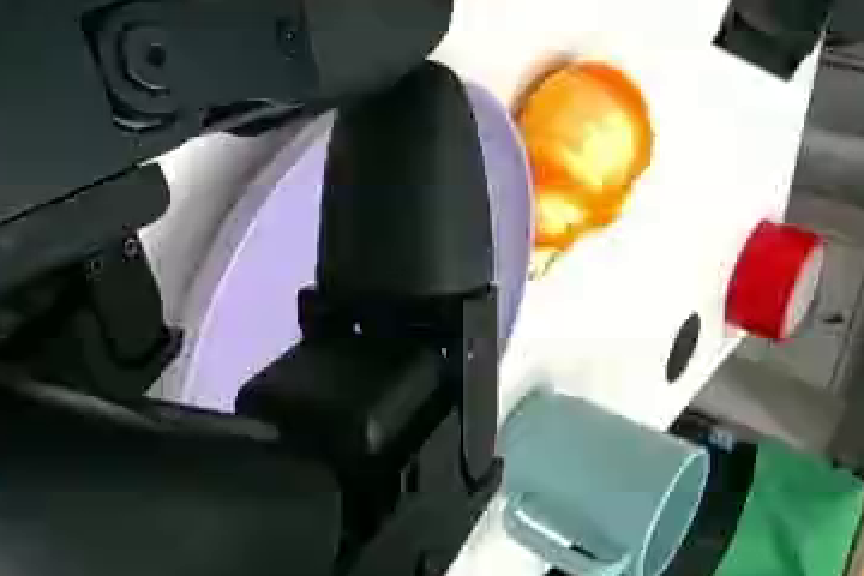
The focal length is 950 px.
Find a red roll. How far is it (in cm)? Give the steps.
Pixel: (771, 291)
Edges: (755, 331), (796, 229)
Apparent size = √((796 − 755)² + (331 − 229)²) = 110 px
Real size ≈ 8.9 cm
Distance from the camera = focal length × real size ÷ apparent size = 950 × 8.9 ÷ 110 = 76.9 cm
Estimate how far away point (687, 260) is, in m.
0.66
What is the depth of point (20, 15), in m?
0.08
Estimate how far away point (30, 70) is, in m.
0.08
